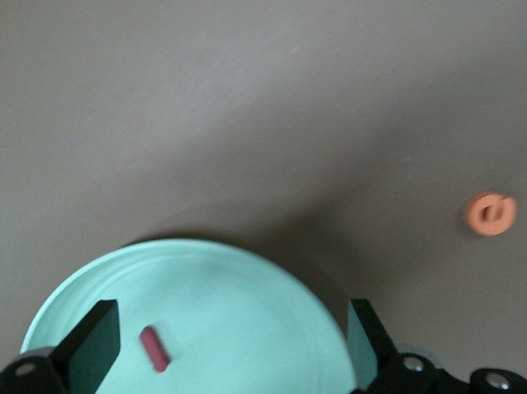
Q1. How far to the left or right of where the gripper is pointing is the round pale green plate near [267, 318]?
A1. Right: 1.5 cm

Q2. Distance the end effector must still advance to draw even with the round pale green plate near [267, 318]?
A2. 6.6 cm

